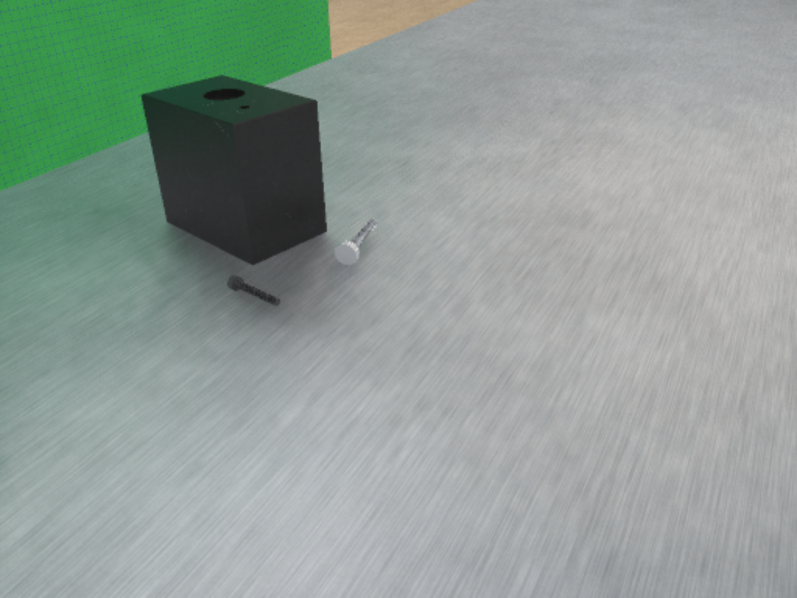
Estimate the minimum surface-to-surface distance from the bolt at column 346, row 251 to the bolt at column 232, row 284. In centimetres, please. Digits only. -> 4
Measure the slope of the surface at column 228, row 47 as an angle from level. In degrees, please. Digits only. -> 90
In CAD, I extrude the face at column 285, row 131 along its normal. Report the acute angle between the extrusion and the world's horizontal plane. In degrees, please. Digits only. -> 0
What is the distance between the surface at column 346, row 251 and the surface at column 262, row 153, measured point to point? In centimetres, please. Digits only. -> 5
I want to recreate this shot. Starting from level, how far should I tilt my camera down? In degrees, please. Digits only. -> 31
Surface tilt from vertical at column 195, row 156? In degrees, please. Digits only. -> 0
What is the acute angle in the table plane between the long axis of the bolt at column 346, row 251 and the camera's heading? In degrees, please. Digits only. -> 19
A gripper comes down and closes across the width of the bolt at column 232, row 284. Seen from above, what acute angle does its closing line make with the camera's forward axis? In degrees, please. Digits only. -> 39
